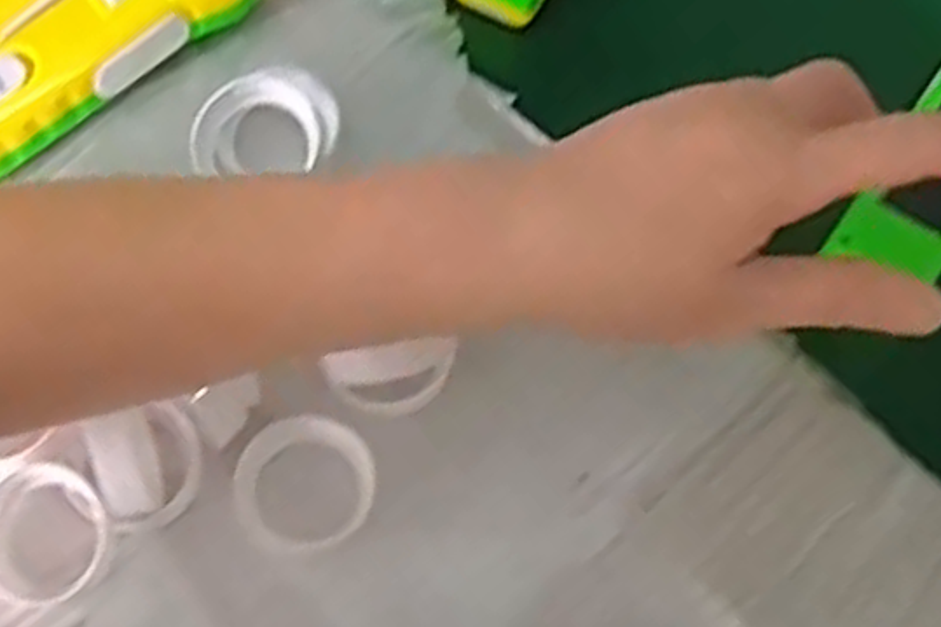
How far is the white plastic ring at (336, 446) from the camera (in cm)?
44.8
